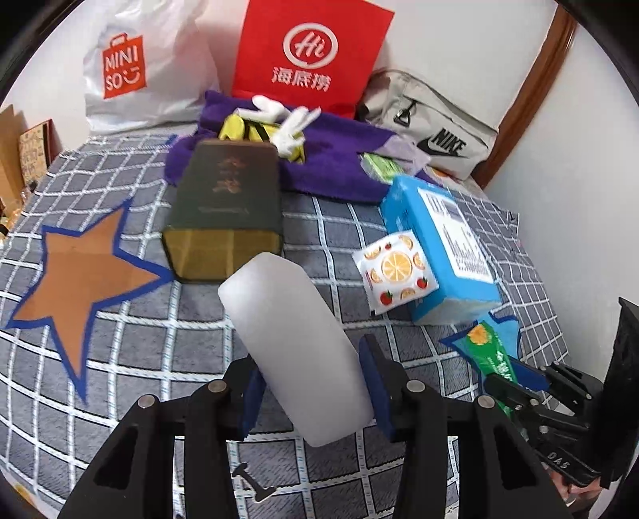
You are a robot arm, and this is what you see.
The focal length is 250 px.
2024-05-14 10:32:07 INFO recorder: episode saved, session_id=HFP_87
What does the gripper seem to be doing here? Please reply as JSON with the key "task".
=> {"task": "grasping or placing a smooth white block on a bed"}
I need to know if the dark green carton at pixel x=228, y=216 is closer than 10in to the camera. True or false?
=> true
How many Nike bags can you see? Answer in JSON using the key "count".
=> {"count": 1}
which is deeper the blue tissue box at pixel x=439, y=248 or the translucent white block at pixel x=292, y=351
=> the blue tissue box
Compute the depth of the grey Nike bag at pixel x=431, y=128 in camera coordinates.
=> 14.8in
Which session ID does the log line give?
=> The session ID in the log line is HFP_87.
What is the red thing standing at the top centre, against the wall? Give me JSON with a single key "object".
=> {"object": "red bag with white lettering"}
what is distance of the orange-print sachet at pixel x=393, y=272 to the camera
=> 7.9in
